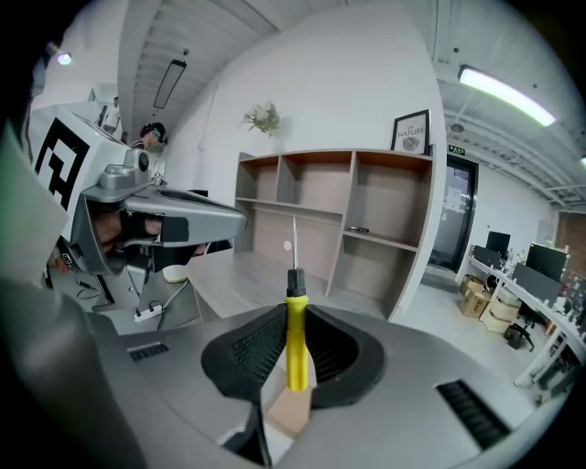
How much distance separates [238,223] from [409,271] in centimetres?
50.4

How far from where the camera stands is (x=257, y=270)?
681 millimetres

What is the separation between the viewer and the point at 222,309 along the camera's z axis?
0.392 meters

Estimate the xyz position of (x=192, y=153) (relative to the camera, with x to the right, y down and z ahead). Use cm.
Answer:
(-136.1, -108.4, 143.6)

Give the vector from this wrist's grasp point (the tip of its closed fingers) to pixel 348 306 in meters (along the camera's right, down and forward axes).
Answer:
(0.214, 0.226, 0.381)

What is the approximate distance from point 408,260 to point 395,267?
0.099 meters

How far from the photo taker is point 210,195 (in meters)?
1.218

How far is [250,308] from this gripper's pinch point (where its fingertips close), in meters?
0.398

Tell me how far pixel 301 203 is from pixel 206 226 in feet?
2.074

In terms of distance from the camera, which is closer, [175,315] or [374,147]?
[374,147]

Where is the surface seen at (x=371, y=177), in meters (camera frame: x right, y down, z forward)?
(0.309, -0.235, 0.500)

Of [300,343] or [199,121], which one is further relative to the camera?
[199,121]

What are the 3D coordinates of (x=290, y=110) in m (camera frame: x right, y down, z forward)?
(-0.027, -0.723, 0.644)

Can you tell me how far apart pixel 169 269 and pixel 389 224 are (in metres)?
1.626

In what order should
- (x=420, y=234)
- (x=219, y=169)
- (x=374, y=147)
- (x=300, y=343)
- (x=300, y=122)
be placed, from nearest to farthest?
(x=300, y=343) → (x=420, y=234) → (x=374, y=147) → (x=300, y=122) → (x=219, y=169)

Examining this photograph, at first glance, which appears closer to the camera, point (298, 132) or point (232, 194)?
point (298, 132)

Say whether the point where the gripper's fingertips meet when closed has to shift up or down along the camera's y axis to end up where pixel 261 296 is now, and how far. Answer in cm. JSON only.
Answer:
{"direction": "down", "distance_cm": 18.0}

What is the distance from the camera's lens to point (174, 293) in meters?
0.883

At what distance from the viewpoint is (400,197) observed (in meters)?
0.451

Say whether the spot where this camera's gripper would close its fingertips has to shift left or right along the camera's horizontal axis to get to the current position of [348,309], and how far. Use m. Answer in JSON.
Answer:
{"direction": "right", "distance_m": 0.209}

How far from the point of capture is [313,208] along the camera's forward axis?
0.516 metres

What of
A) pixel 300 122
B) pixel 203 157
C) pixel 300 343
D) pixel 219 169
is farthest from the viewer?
pixel 203 157

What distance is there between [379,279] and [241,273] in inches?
24.73

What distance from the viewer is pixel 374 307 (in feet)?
1.589

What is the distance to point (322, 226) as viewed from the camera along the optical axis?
64.3cm

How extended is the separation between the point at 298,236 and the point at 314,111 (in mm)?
675

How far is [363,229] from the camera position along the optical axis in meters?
0.532
